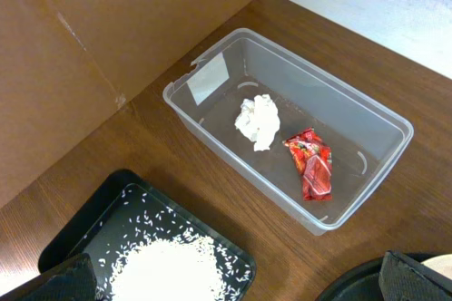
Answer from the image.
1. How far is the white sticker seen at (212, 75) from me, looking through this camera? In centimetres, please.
50.1 centimetres.
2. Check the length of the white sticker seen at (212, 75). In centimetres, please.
8.0 centimetres.
